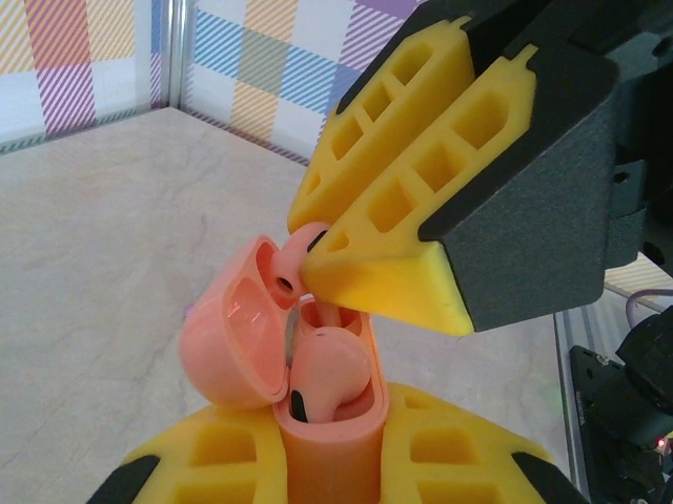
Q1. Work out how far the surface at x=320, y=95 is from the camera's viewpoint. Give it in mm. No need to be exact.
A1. Roughly 695 millimetres.

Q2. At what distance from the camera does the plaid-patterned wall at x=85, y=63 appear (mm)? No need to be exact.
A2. Roughly 593 millimetres.

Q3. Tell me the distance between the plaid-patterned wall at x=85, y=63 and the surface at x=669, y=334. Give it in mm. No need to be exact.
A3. Roughly 766 millimetres.

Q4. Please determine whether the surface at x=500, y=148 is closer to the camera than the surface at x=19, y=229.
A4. Yes.

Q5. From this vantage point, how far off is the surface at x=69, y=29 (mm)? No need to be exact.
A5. Roughly 551 millimetres.

